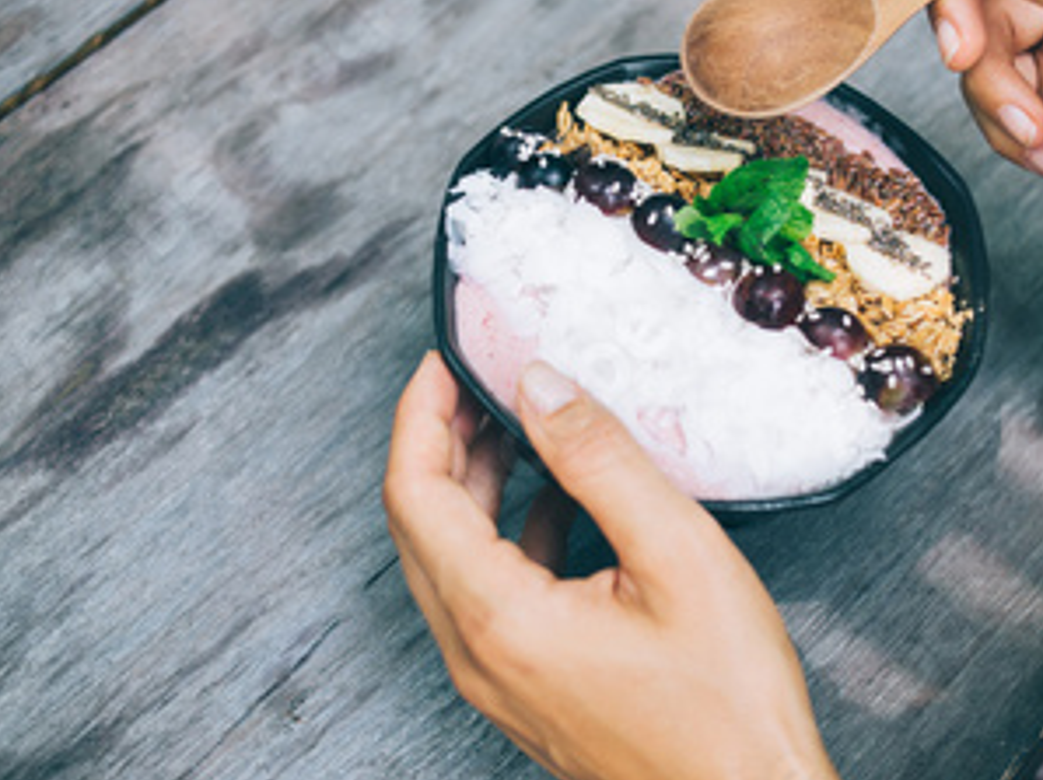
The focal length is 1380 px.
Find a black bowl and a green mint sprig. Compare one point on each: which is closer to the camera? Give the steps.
Black bowl: at (841, 99), depth: about 40.1 cm
Green mint sprig: at (761, 215), depth: about 36.2 cm
Compare the depths: 36.2 < 40.1
Closer to the camera: green mint sprig
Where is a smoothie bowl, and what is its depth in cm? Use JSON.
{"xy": [715, 281], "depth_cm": 37.5}
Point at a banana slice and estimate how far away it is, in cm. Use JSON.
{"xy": [631, 113], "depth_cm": 38.8}
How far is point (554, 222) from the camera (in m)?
0.38
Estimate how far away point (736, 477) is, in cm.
35.2
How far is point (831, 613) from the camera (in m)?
0.39
